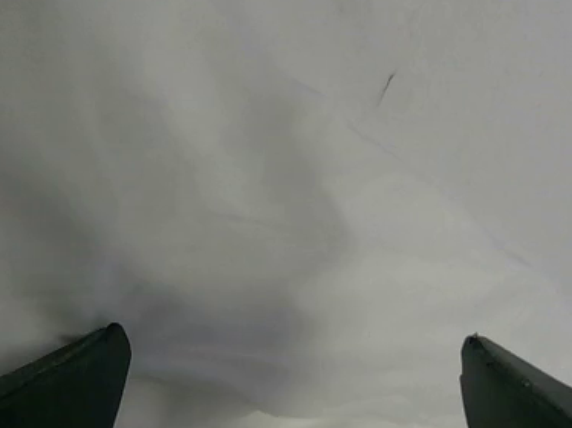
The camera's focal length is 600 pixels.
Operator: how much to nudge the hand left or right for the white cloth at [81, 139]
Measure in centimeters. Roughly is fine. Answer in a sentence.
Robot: Measured sideways from the fingers, the position of the white cloth at [81, 139] is 5 cm left.
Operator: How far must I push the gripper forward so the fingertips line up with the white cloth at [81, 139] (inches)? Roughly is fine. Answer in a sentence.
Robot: The approach-axis offset between the TCP and the white cloth at [81, 139] is 1 in.
